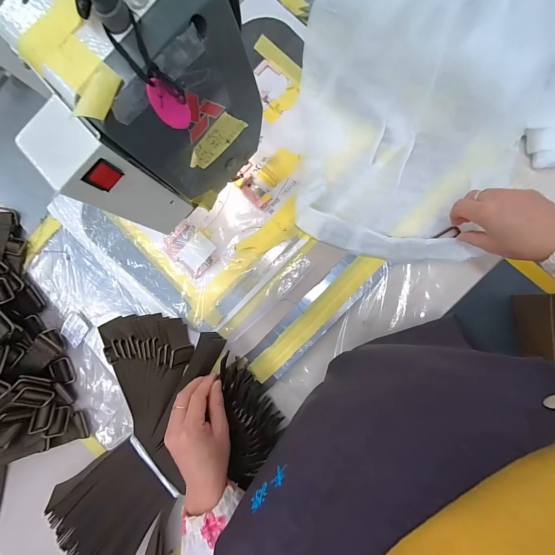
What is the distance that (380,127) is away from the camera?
0.370 metres

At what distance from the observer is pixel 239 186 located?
394 mm

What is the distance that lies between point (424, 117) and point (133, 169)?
0.369 meters

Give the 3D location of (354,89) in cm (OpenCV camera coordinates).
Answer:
(10.9, -26.4, 37.1)

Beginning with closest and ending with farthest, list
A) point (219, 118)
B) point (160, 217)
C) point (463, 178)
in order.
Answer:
point (219, 118) < point (160, 217) < point (463, 178)

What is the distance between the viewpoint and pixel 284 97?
1.311 ft

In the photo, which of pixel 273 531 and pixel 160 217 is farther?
pixel 160 217

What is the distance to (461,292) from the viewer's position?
14.20 inches

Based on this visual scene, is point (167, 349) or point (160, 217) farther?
point (167, 349)

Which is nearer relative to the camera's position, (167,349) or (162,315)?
(167,349)

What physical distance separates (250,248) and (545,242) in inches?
12.70

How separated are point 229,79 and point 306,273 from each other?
0.808 feet

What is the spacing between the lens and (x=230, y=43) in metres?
0.175

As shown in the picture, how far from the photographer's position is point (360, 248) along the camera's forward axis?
0.369 m

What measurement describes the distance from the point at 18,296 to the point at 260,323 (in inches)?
15.46

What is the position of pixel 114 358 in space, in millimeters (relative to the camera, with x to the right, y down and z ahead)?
(-231, 115, 376)

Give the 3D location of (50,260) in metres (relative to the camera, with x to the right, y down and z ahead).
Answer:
(-0.373, -0.027, 0.434)

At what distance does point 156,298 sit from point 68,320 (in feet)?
0.499

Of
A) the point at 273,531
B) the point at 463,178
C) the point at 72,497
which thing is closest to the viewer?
the point at 273,531

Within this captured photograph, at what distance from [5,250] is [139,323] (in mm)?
276

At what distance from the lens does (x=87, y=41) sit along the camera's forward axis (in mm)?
155

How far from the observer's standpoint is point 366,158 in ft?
1.217

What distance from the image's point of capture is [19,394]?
1.245 feet
